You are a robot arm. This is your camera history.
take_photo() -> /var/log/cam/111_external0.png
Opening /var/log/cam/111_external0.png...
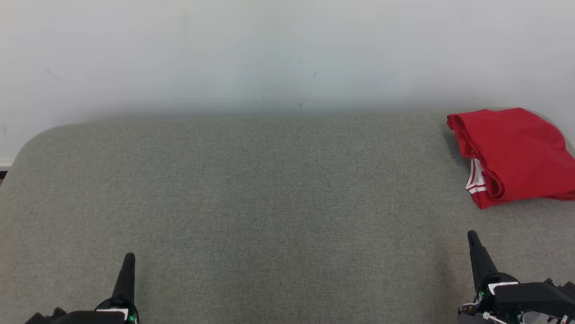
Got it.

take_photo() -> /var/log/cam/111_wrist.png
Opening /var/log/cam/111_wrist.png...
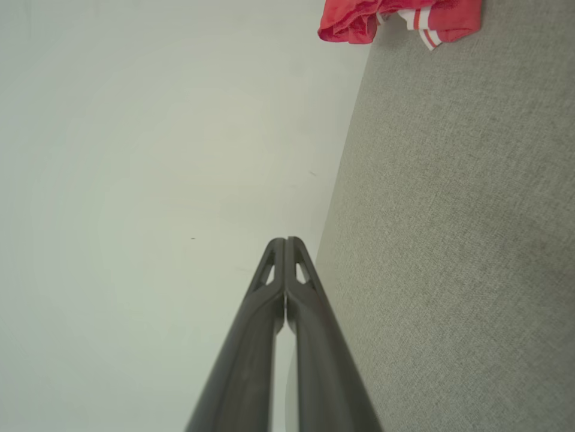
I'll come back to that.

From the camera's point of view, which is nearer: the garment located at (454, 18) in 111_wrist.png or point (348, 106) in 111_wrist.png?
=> The garment located at (454, 18) in 111_wrist.png is closest.
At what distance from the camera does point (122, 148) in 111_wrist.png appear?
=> 57.3 cm.
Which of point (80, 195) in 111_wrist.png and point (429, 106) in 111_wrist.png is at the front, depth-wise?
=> Point (429, 106) in 111_wrist.png, I think.
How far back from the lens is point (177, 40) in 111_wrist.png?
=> It's 51.0 cm away.
